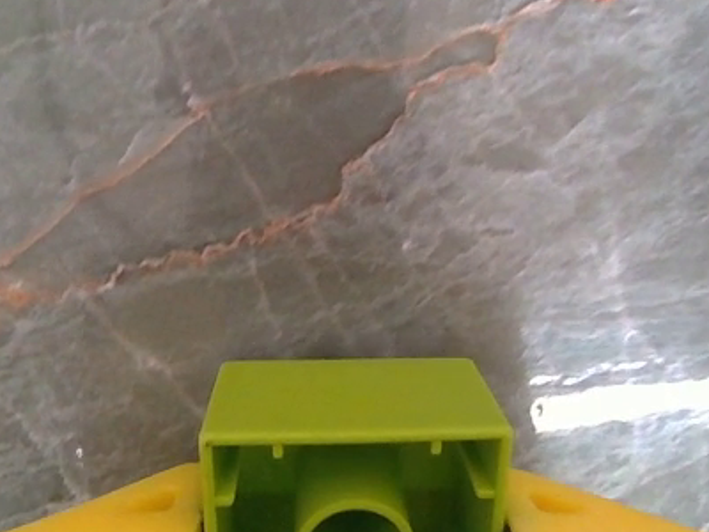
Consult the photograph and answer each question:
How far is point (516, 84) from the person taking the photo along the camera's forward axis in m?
0.086

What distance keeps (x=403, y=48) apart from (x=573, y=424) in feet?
0.187

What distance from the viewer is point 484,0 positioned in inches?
3.27

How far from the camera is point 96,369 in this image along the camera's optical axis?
0.090 metres

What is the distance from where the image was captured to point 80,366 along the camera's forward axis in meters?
0.090

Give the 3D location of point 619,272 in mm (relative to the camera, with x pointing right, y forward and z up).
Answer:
(36, 94, -1)

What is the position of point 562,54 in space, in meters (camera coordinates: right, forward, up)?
(0.026, 0.086, 0.026)

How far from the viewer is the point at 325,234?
0.290 feet

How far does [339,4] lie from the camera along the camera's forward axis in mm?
81

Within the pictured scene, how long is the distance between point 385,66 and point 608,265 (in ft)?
0.131

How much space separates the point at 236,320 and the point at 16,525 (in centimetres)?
4.2

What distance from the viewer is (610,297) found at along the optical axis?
0.095m

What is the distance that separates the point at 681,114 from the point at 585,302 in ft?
0.089

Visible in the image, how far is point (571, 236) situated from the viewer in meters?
0.092

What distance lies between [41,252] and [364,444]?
0.150 ft

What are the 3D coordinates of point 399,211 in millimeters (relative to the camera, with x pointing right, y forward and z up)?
(6, 89, 7)

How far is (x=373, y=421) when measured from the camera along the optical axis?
74mm

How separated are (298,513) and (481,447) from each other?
0.021 meters
